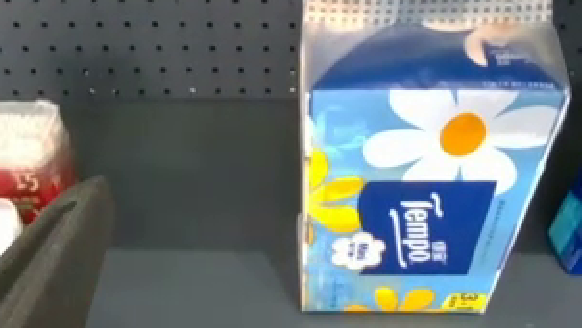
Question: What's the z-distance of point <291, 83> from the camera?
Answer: About 62.6 cm from the camera.

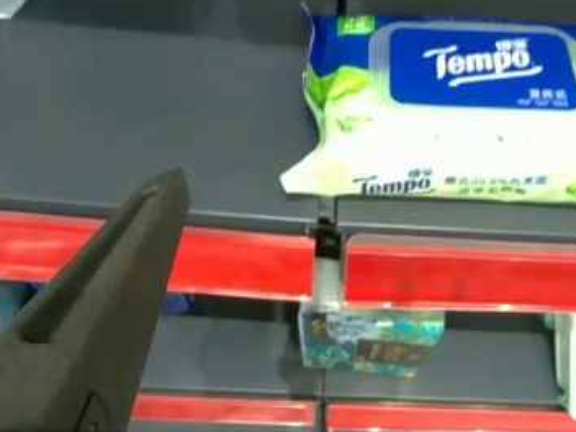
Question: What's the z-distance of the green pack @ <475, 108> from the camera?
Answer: About 26.3 cm from the camera.

